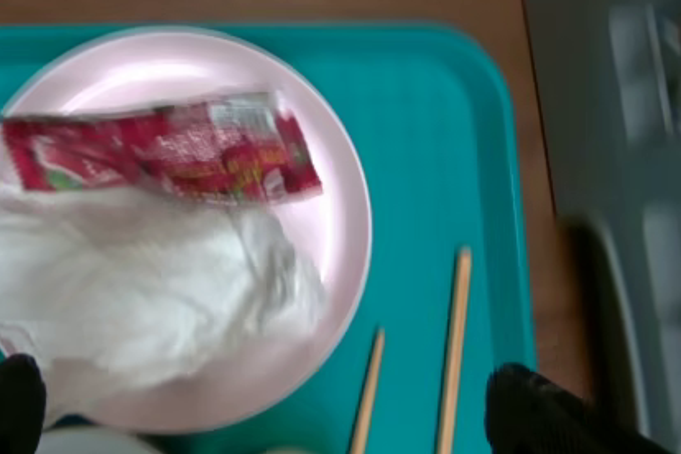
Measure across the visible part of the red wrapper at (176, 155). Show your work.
Physical span ≈ 13.0 cm
Endpoints: (16, 170), (304, 144)
Span in the image = √((304 - 16)² + (170 - 144)²) = 289 px
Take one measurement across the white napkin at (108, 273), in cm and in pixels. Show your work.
Physical span ≈ 8.9 cm
Endpoints: (105, 397), (111, 190)
Span in the image = √((111 - 105)² + (397 - 190)²) = 207 px
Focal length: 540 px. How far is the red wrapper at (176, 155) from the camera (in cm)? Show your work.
Depth = focal length × physical span / span in the image = 540 × 13.0 / 289 = 24.3 cm
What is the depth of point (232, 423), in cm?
24.7
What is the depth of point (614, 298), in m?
0.278
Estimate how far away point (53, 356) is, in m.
0.219
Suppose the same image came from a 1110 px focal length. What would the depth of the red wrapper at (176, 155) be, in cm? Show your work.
Depth = focal length × physical span / span in the image = 1110 × 13.0 / 289 = 49.9 cm
